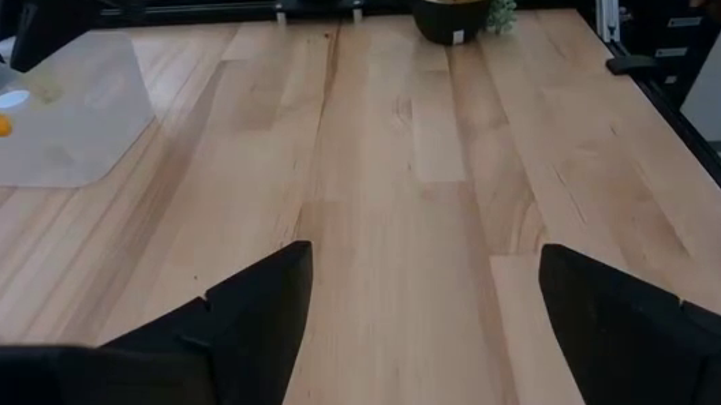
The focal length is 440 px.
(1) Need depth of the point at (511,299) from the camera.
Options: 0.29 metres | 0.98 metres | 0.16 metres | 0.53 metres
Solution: 0.29 metres
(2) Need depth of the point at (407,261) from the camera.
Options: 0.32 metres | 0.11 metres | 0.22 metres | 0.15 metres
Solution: 0.32 metres
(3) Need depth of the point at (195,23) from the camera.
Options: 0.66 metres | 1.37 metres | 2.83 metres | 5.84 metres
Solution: 0.66 metres
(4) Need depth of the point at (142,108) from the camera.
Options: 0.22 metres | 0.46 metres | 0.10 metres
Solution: 0.46 metres
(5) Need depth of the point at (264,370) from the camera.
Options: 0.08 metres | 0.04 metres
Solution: 0.08 metres
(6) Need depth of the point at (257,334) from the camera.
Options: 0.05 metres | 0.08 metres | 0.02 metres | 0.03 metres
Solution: 0.08 metres
